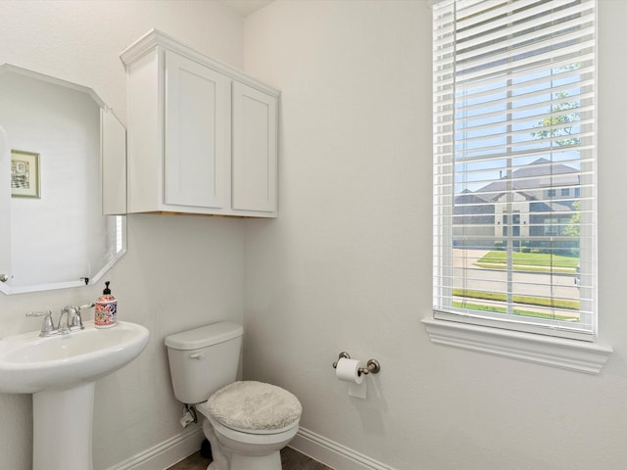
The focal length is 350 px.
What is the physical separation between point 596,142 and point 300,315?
1.57 meters

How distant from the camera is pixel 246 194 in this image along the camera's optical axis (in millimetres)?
1945

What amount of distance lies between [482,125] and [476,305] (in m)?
0.76

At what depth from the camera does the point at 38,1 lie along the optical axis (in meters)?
1.48

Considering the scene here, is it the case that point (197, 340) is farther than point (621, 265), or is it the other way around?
point (197, 340)

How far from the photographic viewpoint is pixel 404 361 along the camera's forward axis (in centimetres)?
166

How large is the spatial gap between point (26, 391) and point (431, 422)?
5.21ft

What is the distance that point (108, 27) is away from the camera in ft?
5.52

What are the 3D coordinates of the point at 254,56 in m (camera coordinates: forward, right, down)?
(2.29, -0.39, -1.17)

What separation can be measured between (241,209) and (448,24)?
132cm

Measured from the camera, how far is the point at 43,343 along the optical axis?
4.50 feet

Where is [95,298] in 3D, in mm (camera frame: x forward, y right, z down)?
(1649, -1030, 299)

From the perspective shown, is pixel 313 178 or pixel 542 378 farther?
pixel 313 178

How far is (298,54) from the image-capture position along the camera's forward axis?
205 cm

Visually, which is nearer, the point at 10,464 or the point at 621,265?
the point at 621,265

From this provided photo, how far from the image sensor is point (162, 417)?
1.90 meters

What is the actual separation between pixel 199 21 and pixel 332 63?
0.86m

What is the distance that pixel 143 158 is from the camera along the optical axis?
162 centimetres

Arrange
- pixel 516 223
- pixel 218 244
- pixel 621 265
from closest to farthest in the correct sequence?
1. pixel 621 265
2. pixel 516 223
3. pixel 218 244

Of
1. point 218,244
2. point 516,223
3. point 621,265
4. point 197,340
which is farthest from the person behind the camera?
point 218,244

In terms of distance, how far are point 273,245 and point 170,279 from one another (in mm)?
621

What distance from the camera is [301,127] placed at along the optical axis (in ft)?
6.70

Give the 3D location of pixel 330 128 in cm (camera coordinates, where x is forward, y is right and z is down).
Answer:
(191, 9, -58)
